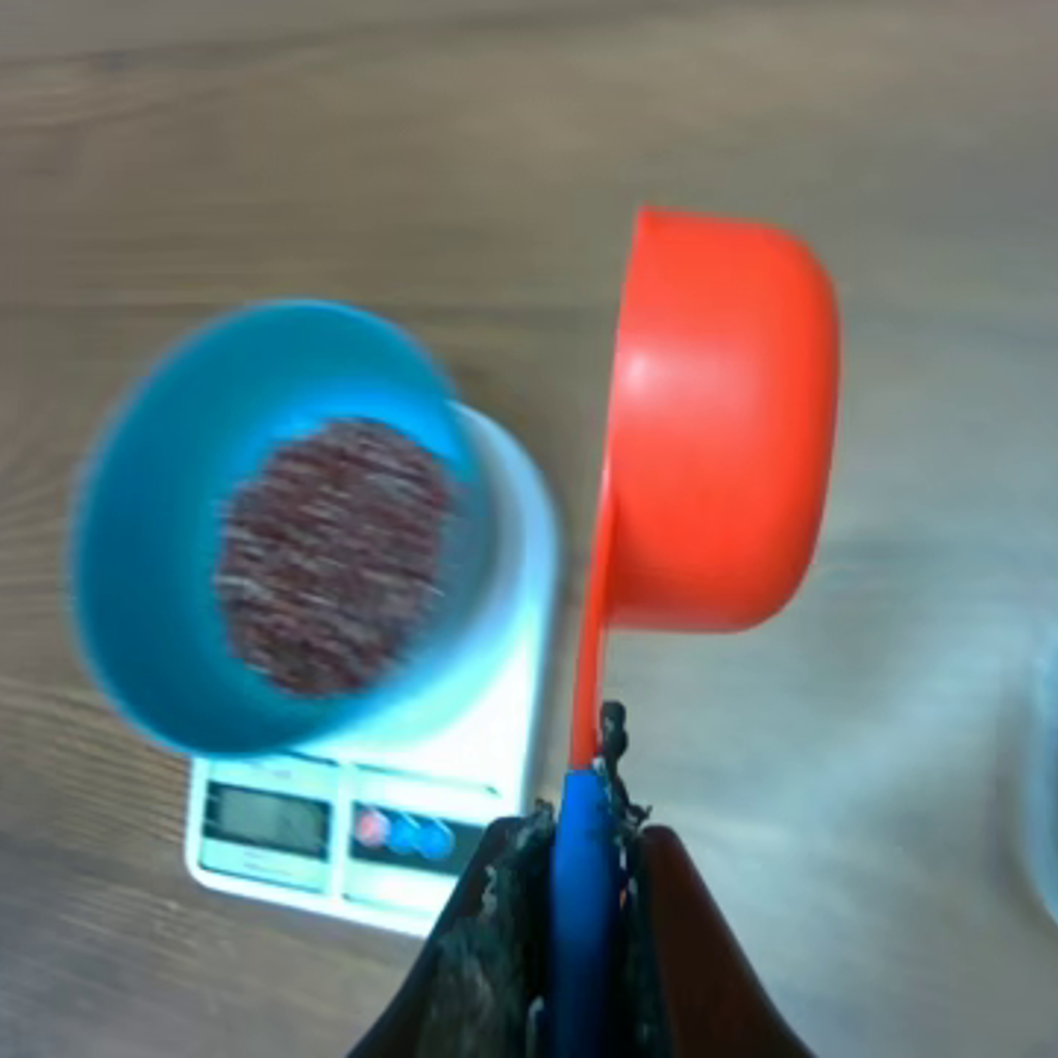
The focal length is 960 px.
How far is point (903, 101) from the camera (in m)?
0.414
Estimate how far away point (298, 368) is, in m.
0.386
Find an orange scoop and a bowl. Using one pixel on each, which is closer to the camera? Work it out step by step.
Orange scoop: at (715, 412), depth ≈ 11.4 cm
Bowl: at (283, 559), depth ≈ 38.9 cm
Depths: 11.4 < 38.9
Closer to the camera: orange scoop
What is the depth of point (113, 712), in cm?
46.4
